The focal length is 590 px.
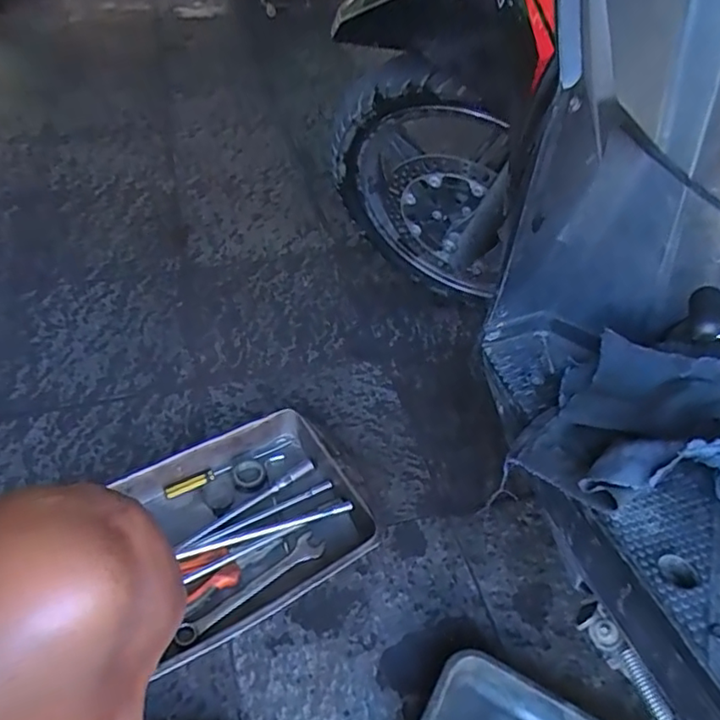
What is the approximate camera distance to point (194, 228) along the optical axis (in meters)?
1.214

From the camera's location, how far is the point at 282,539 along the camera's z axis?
730mm

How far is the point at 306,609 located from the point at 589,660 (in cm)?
32.7

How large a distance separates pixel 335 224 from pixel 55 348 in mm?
594

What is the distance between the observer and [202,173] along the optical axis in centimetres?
134.5

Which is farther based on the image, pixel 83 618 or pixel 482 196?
pixel 482 196

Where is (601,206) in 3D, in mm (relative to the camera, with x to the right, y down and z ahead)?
(222, -141, 539)

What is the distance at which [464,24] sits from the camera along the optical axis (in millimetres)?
581

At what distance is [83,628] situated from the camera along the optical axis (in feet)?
0.861

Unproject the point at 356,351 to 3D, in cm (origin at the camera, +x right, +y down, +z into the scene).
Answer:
(-0.6, -1.3, 98.5)

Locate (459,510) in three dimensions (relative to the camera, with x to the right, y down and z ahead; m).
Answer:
(0.134, 0.203, 0.792)

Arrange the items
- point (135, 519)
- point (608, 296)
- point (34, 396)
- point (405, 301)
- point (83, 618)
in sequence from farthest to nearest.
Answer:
point (405, 301) → point (34, 396) → point (608, 296) → point (135, 519) → point (83, 618)

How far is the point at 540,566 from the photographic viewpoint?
743 mm

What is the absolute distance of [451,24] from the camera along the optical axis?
1.938 ft

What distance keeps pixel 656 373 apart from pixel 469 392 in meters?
0.434

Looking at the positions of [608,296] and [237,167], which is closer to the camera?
[608,296]

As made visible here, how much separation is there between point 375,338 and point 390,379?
100 millimetres

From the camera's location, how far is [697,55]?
45.5cm

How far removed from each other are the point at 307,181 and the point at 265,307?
445 mm

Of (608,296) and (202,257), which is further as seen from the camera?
(202,257)

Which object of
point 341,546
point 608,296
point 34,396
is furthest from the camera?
point 34,396

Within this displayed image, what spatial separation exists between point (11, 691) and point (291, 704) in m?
0.441

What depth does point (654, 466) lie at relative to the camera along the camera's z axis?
0.421 metres
